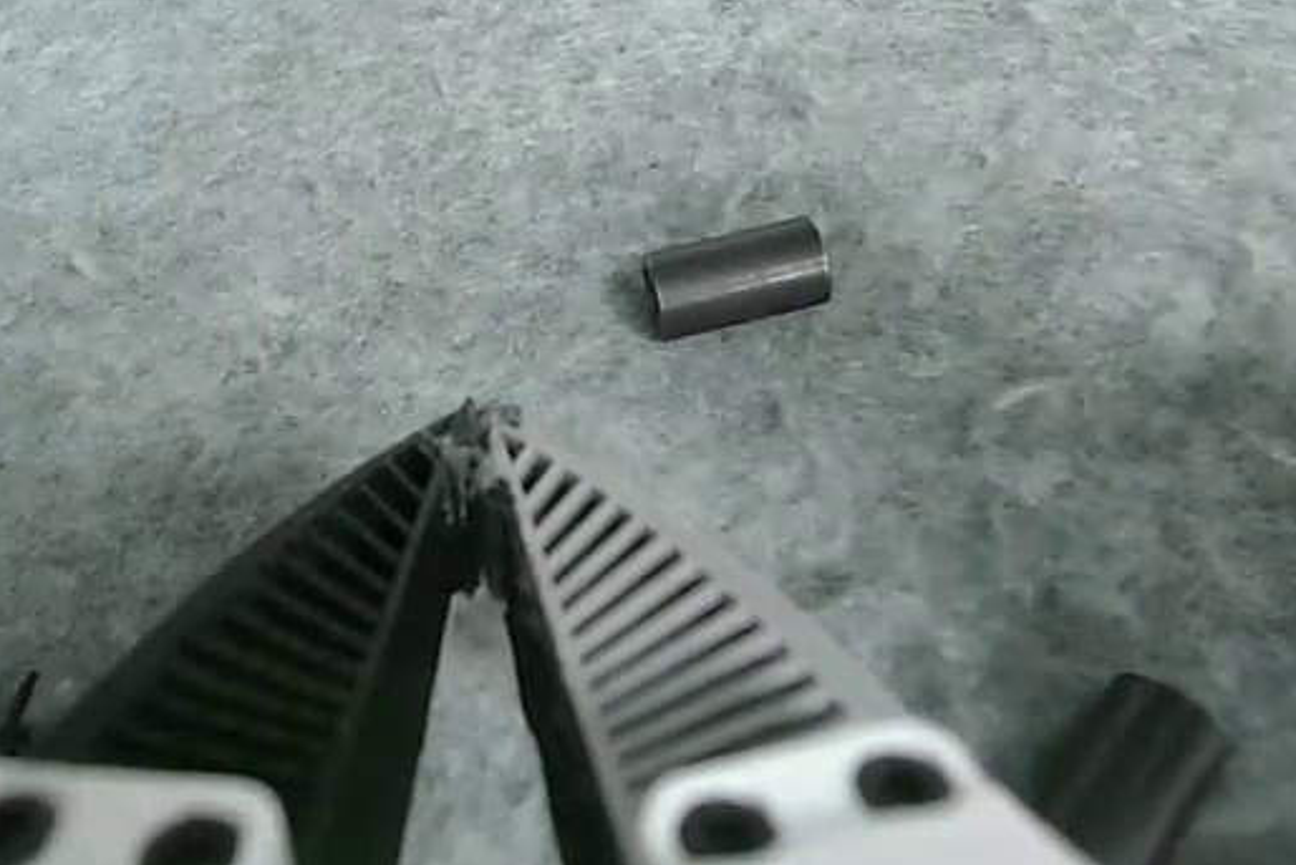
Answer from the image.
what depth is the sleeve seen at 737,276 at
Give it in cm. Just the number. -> 21.7
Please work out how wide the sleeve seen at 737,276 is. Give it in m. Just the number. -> 0.017
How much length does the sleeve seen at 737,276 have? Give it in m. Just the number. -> 0.035
